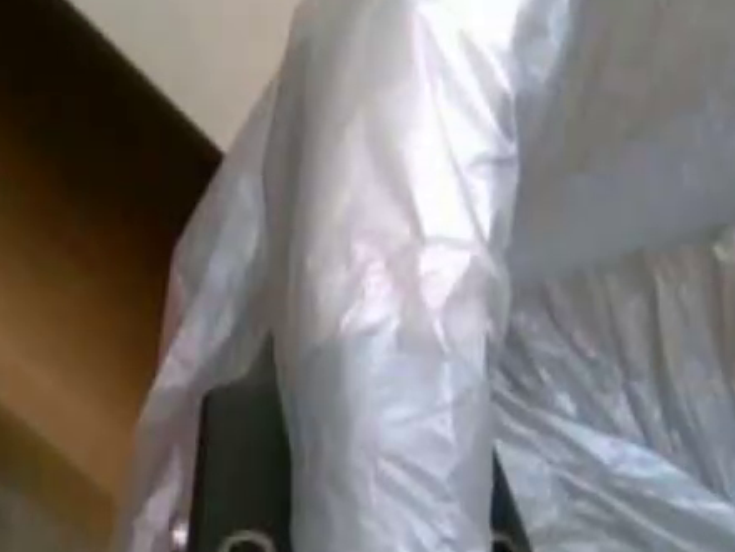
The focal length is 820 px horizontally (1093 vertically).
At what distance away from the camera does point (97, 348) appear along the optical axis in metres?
0.539

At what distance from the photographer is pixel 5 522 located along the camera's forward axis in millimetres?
502

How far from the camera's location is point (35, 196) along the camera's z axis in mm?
562

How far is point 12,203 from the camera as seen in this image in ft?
1.791

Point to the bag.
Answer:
(617,166)

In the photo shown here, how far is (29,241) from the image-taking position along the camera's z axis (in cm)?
54.0

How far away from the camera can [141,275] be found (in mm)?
598

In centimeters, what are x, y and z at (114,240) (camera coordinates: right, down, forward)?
(-19.0, -2.1, 59.7)

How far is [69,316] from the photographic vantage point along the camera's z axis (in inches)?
21.02

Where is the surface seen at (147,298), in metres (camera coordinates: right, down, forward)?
(-0.162, 0.012, 0.590)

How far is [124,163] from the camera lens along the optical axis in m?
0.643
